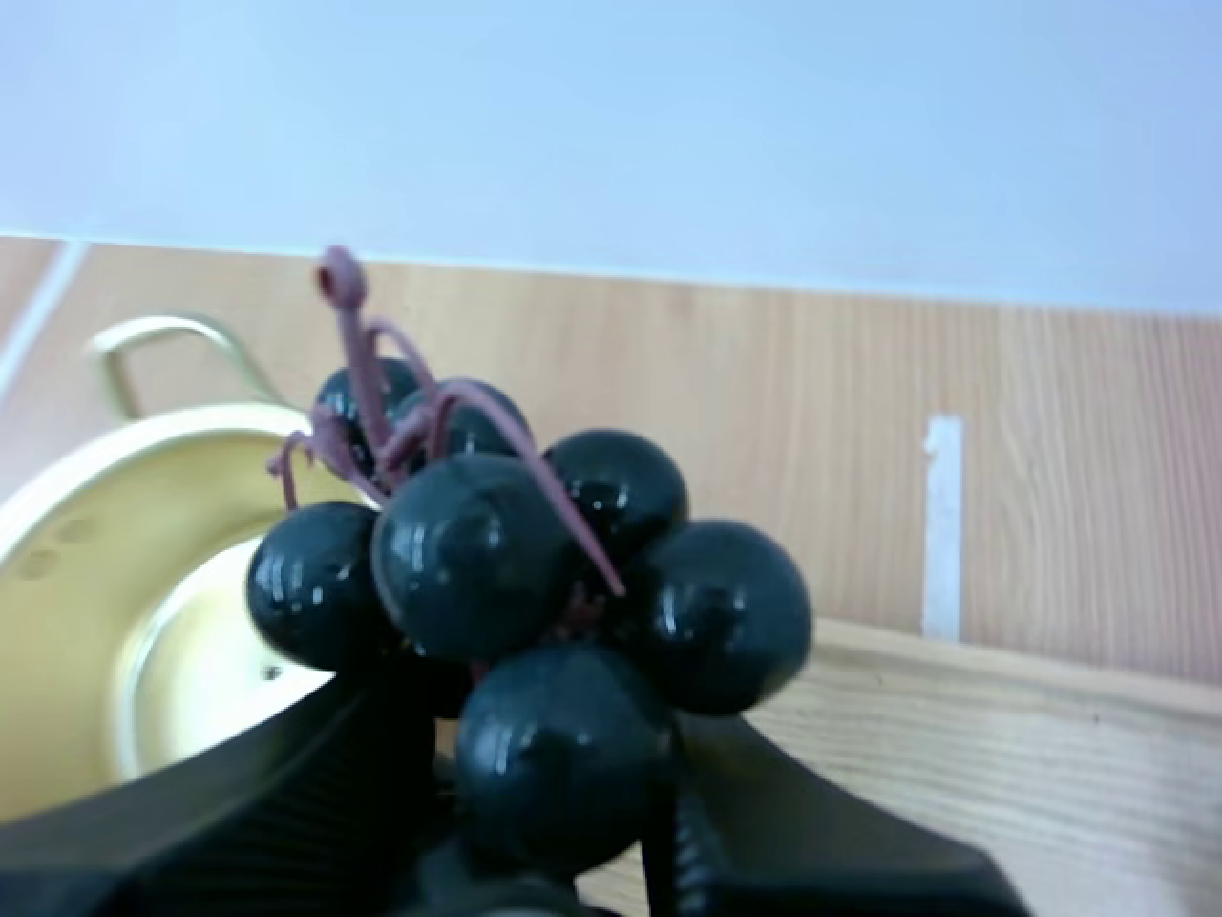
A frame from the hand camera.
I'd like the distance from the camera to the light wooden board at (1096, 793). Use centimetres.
21.8 centimeters.

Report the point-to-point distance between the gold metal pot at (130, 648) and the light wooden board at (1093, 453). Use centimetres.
37.1 centimeters.

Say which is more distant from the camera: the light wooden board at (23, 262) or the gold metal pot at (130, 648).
The light wooden board.

